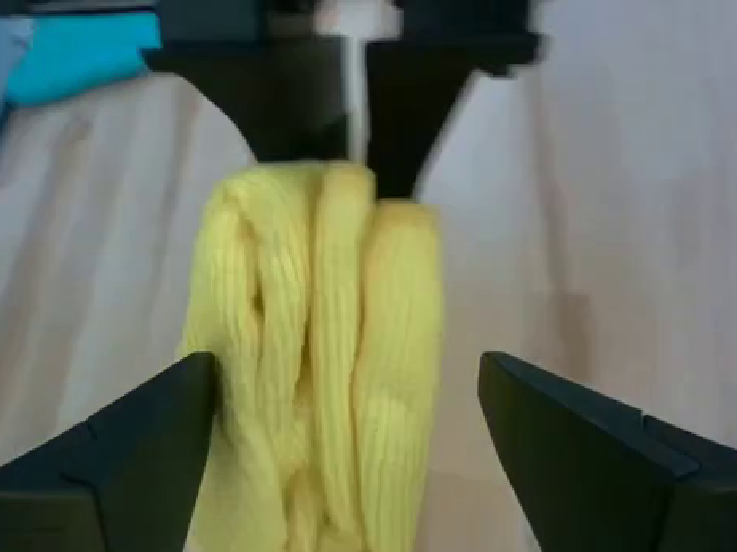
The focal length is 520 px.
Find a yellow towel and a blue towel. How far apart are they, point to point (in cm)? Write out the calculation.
Yellow towel: at (316, 310), depth ≈ 10.2 cm
Blue towel: at (82, 56), depth ≈ 36.4 cm
Difference in the image plane ≈ 23.2 cm
Depth difference = 36.4 - 10.2 = 26.2 cm
Distance = √(difference in the image plane² + depth difference²) = √(23.2² + 26.2²) = 35.0 cm
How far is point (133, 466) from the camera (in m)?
0.065
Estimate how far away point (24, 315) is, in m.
0.305
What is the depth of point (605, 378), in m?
0.171
